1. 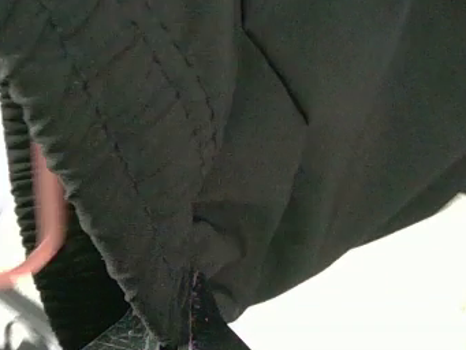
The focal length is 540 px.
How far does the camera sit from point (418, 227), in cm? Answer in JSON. {"result_cm": 39.5}
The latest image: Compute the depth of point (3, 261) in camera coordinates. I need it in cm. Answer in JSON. {"result_cm": 62.4}
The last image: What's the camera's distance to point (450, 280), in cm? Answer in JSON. {"result_cm": 36.9}
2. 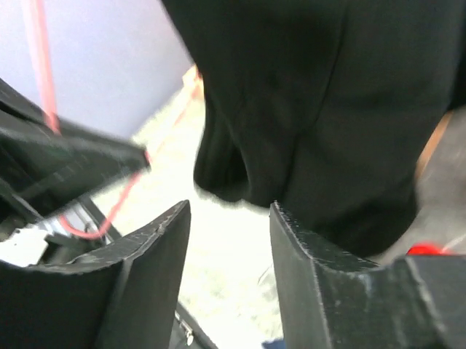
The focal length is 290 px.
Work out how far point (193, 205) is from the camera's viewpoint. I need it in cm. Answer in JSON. {"result_cm": 58.3}
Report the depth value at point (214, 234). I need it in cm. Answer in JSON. {"result_cm": 53.5}
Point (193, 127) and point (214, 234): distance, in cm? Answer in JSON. {"result_cm": 29.0}
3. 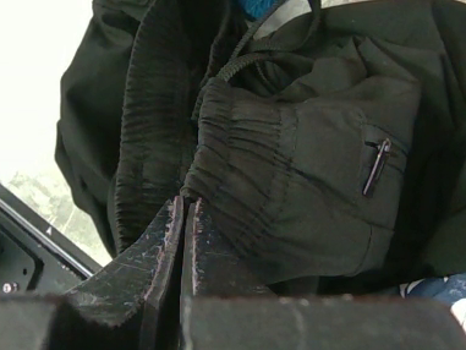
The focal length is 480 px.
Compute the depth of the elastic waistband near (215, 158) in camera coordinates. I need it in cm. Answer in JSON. {"result_cm": 17.3}
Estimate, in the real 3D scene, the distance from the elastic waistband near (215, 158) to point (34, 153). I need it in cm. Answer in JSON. {"result_cm": 35.9}
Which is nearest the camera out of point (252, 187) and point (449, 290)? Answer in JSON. {"result": "point (252, 187)"}
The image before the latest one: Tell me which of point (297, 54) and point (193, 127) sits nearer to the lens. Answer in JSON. {"result": "point (297, 54)"}
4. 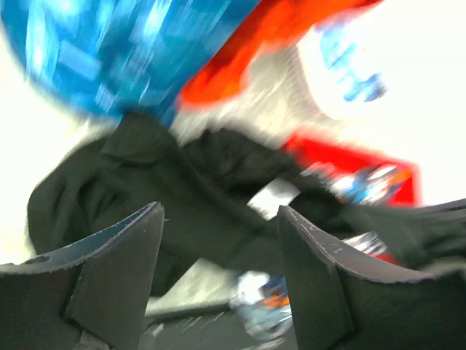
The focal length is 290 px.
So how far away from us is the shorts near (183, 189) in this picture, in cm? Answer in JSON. {"result_cm": 34.5}
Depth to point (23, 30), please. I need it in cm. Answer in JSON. {"result_cm": 30.8}
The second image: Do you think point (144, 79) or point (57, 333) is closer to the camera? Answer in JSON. {"result": "point (57, 333)"}
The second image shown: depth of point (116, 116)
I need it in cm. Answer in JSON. {"result_cm": 73.1}
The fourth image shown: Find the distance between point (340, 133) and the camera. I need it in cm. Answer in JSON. {"result_cm": 64.9}
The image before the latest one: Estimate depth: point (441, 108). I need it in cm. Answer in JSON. {"result_cm": 26.9}
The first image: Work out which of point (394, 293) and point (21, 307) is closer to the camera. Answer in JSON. {"result": "point (394, 293)"}
